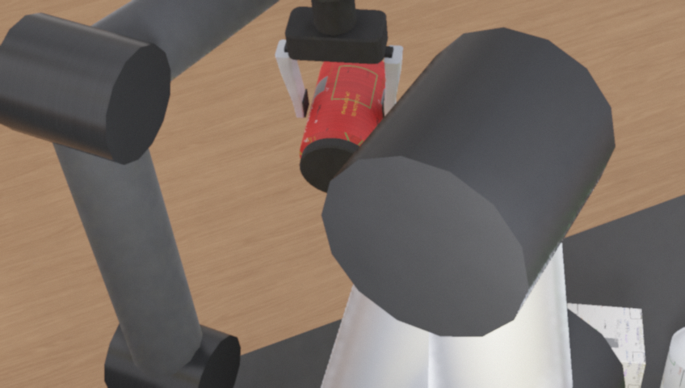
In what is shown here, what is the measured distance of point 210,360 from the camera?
1.202 metres

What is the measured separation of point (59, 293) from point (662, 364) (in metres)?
1.257

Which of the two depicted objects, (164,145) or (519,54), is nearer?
(519,54)

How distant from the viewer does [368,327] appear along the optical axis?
0.735 metres

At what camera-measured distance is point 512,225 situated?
0.611 metres

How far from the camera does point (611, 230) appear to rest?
1543 millimetres

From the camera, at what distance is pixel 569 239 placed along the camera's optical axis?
60.31 inches

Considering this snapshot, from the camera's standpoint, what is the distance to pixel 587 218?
2.489 metres

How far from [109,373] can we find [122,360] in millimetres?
20

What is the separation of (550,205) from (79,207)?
1.628 feet

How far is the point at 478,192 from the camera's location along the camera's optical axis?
606mm

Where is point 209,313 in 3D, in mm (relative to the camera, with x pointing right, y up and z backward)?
(-227, -204, -2307)

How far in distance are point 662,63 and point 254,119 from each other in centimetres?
87.9

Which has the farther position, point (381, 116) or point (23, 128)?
point (381, 116)

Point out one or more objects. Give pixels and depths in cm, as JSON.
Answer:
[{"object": "jar", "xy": [340, 118], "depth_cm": 144.8}]

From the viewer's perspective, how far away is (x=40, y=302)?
2325 millimetres

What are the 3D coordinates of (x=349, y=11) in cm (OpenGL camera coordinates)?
(0.7, 18.4, -136.5)

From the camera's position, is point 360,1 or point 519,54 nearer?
point 519,54
